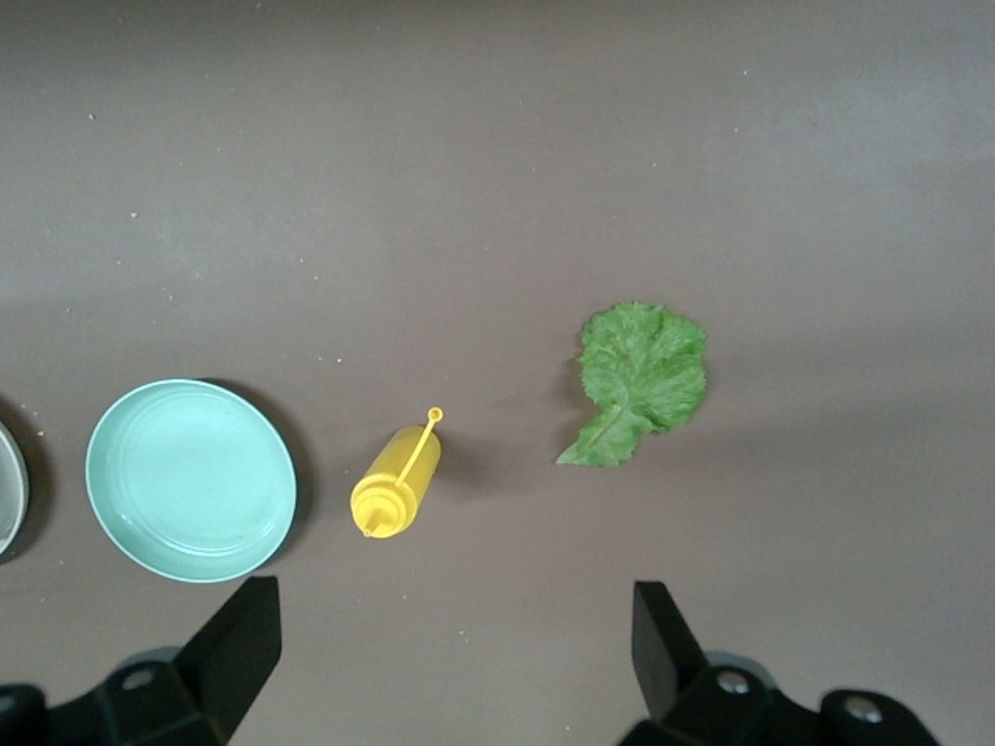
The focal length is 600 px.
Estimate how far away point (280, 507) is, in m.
0.567
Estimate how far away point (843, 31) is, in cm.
48.9
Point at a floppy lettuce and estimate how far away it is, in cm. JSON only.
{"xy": [641, 361], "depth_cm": 53.6}
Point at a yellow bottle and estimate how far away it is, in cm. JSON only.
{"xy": [389, 493], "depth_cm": 41.6}
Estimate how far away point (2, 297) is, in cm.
55.4
